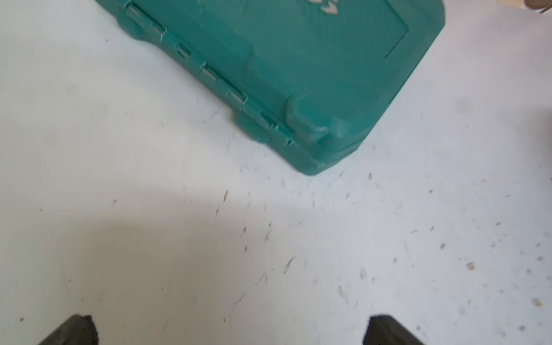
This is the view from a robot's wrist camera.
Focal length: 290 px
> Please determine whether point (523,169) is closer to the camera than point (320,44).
no
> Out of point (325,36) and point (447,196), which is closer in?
point (325,36)
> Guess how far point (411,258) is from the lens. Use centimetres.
20.1 centimeters
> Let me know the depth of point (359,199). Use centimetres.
20.9 centimeters
